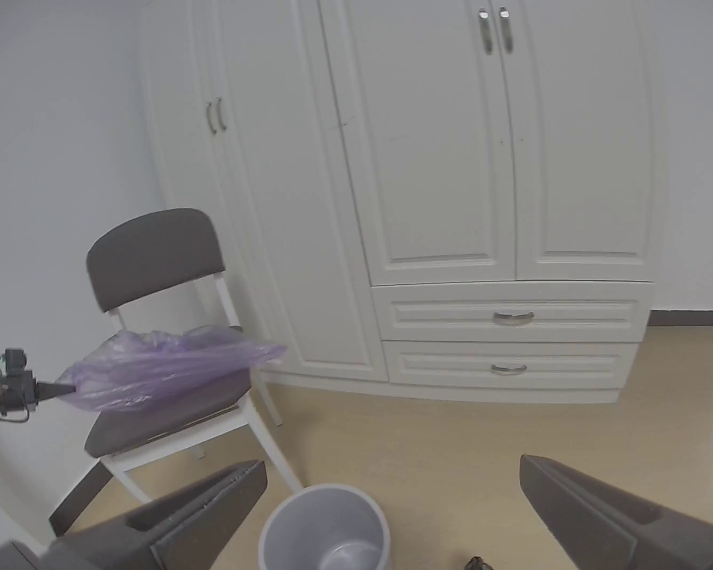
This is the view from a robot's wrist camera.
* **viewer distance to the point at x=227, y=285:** 103.4cm
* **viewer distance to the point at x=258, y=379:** 88.4cm
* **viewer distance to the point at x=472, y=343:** 74.9cm
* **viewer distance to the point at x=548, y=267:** 59.4cm
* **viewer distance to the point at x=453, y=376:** 81.7cm
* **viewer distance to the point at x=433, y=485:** 58.7cm
